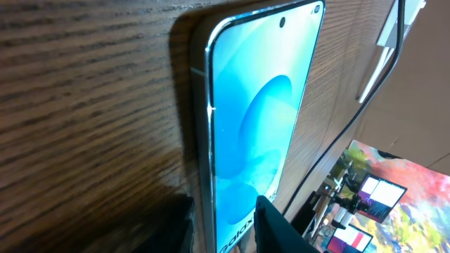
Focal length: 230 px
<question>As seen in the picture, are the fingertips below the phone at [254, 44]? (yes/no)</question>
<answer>Yes.</answer>
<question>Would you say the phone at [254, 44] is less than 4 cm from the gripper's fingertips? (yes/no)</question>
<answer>No.</answer>
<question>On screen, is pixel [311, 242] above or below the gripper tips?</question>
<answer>Below.</answer>
